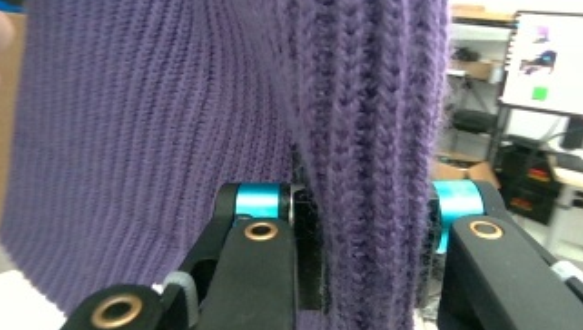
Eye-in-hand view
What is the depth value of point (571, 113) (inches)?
Depth: 54.8 inches.
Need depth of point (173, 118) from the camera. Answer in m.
It's about 0.119 meters away.
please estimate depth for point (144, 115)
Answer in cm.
That's 12.2 centimeters.
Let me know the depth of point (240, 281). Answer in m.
Close to 0.060 meters.
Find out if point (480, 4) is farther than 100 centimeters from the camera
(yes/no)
Yes.
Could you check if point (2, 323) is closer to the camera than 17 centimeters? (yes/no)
No.
